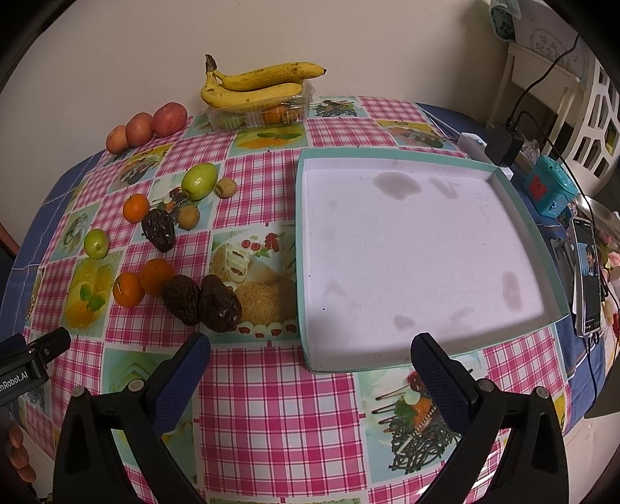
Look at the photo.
What is the depth value of the surface at <410, 323>?
=> 6.9 in
How much distance separates the camera from the shallow white tray at pixel <503, 182>?
=> 9.2 in
Which is closer: the surface at <294, 318>, the surface at <374, 241>?
=> the surface at <294, 318>
Is the surface at <295, 443> at less than 3 in from the camera?
=> nope
Tell me the distance between the shallow white tray at pixel <503, 182> and the surface at <294, 318>.
=> 13.0 in
What depth would a depth sensor at the camera report for the surface at <495, 338>?
=> 6.3 in
Roughly how far is the surface at <495, 338> from the surface at <374, 241> in the actual scene?
=> 6.0 in
